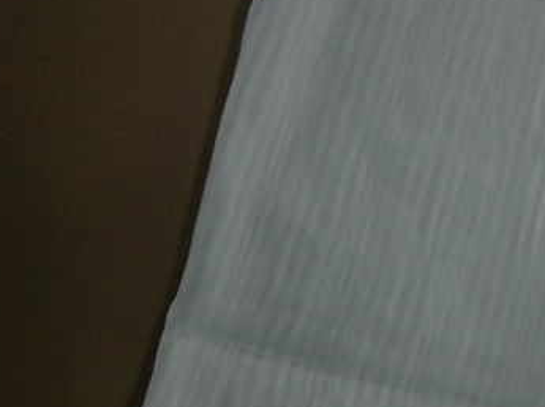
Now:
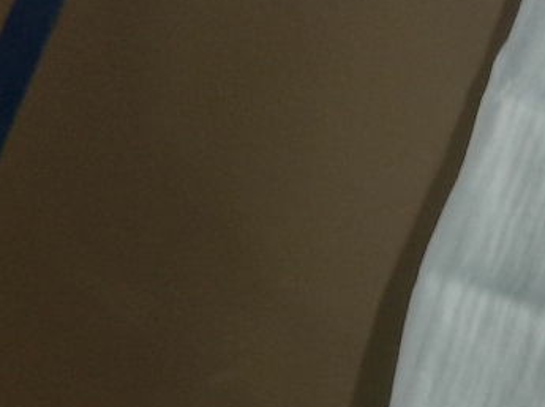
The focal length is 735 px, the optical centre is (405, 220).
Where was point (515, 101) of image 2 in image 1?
[185, 341]
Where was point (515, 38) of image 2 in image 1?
[184, 292]
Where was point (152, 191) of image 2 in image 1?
out of view
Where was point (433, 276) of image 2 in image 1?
out of view
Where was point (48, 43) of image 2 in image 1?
out of view
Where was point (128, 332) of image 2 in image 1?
out of view
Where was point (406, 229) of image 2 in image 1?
out of view
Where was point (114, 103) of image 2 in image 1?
out of view
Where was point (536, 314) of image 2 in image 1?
out of view
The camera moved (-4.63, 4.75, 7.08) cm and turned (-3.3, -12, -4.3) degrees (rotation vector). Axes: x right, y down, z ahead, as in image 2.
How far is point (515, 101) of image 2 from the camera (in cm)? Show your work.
Same point in image 1: (185, 341)
Lens distortion: small
With the camera's turn undone = (185, 341) rotated by (3.3, 12, 4.3) degrees = (340, 283)
Shift in y = 283 - 101 = 182 px
Pixels from centre = 283 - 220 = 63 px
Depth = (focal length * move down - pixels from centre * move ahead) / shift = (735 * 4.75 - 63 * 7.08) / 182 = (3491.25 - 446.04) / 182 = 3045.21 / 182 = 16.7 cm
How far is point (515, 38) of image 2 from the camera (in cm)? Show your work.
Same point in image 1: (184, 292)
Lens distortion: small
With the camera's turn undone = (184, 292) rotated by (3.3, 12, 4.3) degrees = (342, 237)
Shift in y = 237 - 38 = 199 px
Pixels from centre = 237 - 220 = 17 px
Depth = (focal length * move down - pixels from centre * move ahead) / shift = (735 * 4.75 - 17 * 7.08) / 199 = (3491.25 - 120.36) / 199 = 3370.89 / 199 = 16.9 cm
